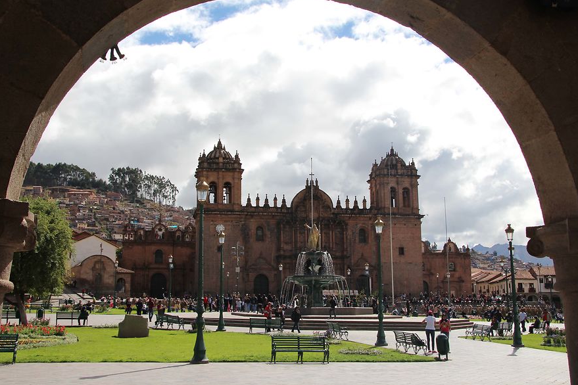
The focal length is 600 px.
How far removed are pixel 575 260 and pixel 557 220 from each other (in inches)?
12.7

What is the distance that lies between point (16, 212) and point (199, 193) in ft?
38.0

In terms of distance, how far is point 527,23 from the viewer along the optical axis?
152 inches

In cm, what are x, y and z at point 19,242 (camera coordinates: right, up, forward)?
(-147, -27, 327)

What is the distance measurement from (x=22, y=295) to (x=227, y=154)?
34.9 meters

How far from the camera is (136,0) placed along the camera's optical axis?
342 centimetres

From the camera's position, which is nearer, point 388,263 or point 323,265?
point 323,265

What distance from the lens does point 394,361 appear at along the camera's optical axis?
44.8 feet

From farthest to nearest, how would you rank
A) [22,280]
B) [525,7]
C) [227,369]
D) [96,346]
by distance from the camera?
[22,280] > [96,346] > [227,369] > [525,7]

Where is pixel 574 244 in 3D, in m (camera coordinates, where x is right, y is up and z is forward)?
(1.75, -0.32, 3.71)

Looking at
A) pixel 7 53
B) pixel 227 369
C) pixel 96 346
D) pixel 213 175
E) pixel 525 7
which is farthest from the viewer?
pixel 213 175

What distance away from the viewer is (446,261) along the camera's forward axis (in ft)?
205

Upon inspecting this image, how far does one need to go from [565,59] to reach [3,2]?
3395mm

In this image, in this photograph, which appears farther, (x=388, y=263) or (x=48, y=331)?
(x=388, y=263)

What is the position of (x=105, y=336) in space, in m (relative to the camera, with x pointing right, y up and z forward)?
(-6.26, -4.90, 20.56)

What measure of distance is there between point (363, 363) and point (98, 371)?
18.1 feet

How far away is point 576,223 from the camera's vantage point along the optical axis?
3.71 m

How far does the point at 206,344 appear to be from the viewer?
18.0 meters

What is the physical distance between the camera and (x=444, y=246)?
6423 cm

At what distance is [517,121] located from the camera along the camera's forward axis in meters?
4.09

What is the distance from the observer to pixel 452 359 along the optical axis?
14781 millimetres

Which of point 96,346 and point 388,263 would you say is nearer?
point 96,346

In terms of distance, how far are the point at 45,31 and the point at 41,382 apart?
8.10 meters
